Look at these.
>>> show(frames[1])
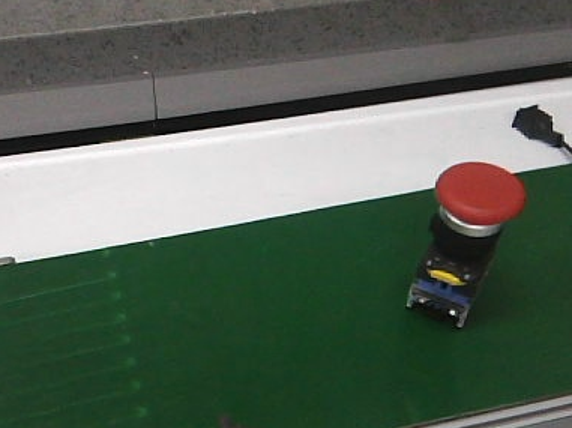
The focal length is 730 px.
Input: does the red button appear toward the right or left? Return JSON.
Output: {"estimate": "right"}
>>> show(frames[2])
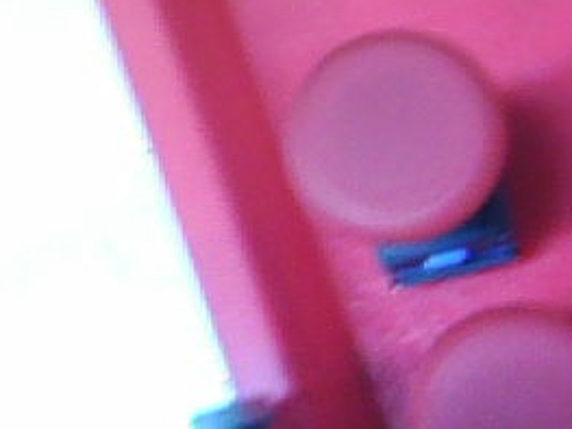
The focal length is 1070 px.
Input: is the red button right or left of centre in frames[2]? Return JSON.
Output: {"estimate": "right"}
